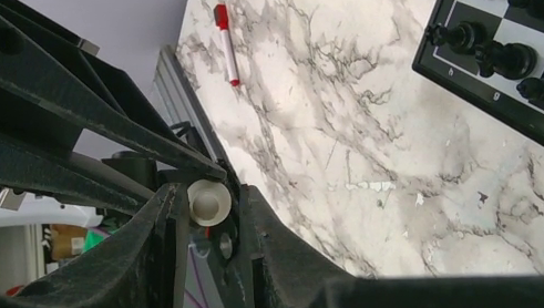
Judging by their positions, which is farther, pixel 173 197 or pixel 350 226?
pixel 350 226

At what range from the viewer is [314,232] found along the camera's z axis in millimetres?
431

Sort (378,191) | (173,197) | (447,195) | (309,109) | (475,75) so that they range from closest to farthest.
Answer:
(173,197)
(475,75)
(447,195)
(378,191)
(309,109)

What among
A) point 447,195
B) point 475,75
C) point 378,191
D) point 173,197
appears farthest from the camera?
point 378,191

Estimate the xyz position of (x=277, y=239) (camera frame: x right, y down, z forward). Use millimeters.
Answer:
(1, 17, 96)

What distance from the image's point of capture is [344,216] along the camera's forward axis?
0.395 metres

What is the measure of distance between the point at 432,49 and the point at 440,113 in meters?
0.042

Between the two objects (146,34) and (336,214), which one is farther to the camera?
(146,34)

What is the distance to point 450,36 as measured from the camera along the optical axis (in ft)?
0.846

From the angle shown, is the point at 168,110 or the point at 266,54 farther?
the point at 168,110

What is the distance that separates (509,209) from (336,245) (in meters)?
0.159

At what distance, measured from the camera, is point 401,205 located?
34.0 cm

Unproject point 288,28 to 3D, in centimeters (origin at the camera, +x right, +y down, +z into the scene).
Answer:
(1.5, -11.9, 45.2)

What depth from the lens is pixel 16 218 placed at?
0.482 m

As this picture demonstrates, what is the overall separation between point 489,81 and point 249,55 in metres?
0.307

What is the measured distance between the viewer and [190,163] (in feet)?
0.515

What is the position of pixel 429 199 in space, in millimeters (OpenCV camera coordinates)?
(99, 29, 318)

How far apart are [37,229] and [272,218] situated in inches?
105.59

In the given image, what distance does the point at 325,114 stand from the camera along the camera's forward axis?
41.0cm

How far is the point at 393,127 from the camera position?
1.119 feet

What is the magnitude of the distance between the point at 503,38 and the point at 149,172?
14.95 inches

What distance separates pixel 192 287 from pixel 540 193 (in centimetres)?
51.8

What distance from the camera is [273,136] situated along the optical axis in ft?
1.594
